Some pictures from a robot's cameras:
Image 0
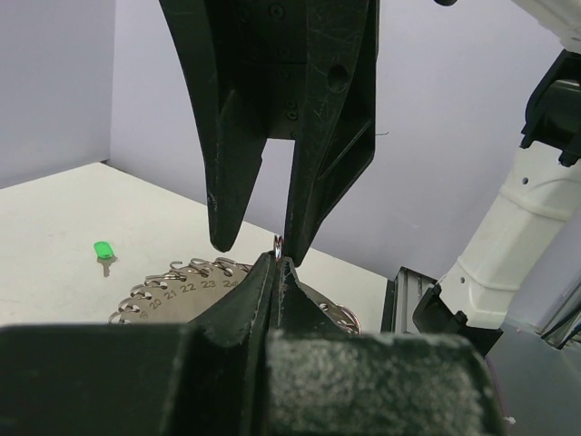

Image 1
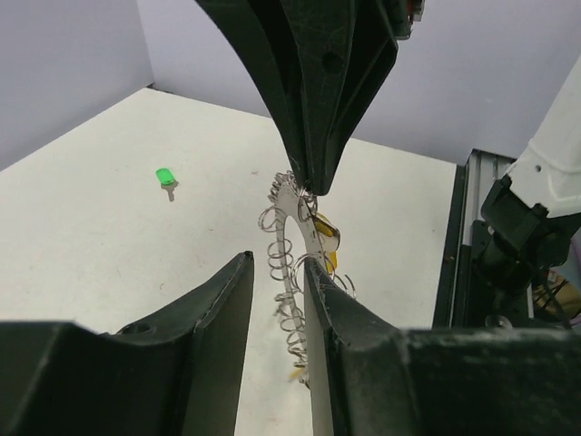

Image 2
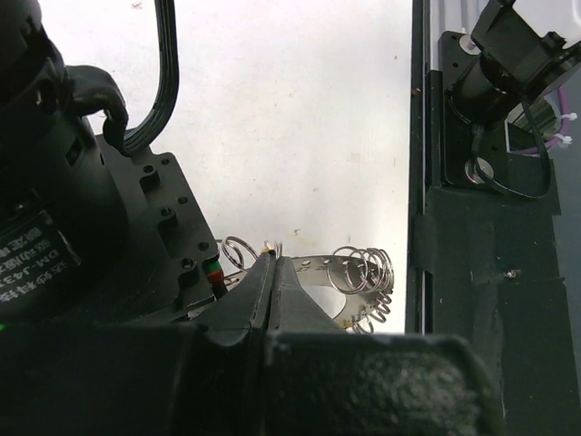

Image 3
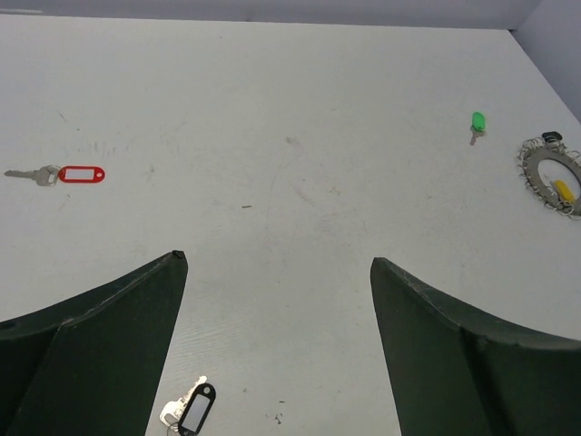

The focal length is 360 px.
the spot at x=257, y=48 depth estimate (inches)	23
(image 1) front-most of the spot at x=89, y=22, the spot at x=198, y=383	spot at x=198, y=383
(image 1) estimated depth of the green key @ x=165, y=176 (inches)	23
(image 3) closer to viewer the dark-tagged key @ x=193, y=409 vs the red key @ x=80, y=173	dark-tagged key
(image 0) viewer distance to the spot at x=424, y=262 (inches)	29
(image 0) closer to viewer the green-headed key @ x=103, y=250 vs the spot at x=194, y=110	spot at x=194, y=110
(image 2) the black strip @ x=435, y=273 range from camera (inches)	13
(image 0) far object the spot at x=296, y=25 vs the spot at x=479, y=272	spot at x=479, y=272
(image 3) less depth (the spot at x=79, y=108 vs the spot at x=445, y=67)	spot at x=79, y=108
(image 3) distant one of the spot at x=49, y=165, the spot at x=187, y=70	spot at x=187, y=70
